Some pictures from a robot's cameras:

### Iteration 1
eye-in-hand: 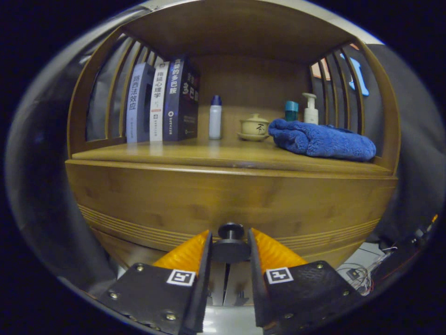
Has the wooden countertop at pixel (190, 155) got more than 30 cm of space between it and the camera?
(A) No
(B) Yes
A

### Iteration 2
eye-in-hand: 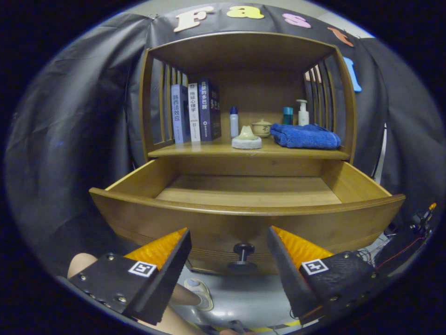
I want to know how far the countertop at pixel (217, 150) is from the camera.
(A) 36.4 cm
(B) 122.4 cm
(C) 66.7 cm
A
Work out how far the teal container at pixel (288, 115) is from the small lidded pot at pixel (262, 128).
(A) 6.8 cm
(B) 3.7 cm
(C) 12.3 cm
C
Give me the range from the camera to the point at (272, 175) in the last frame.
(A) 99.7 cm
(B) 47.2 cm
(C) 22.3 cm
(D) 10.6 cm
B
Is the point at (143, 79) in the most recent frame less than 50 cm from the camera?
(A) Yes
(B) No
A
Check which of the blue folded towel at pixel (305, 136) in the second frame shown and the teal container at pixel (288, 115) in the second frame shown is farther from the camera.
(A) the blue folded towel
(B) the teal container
B
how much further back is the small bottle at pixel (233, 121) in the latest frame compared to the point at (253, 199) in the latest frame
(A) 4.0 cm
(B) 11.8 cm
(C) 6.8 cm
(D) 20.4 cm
D
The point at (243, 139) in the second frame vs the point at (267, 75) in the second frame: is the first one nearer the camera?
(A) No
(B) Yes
B
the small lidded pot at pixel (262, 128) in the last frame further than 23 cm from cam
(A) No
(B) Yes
B
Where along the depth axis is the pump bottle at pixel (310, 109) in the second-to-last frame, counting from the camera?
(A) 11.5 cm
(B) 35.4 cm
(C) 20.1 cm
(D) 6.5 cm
B
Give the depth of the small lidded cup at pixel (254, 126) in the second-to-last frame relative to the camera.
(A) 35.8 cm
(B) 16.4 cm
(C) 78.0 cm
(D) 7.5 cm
A
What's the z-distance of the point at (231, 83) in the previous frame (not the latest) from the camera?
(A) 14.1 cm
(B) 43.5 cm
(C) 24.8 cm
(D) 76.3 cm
B
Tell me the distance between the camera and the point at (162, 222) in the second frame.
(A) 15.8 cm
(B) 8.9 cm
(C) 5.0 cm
A
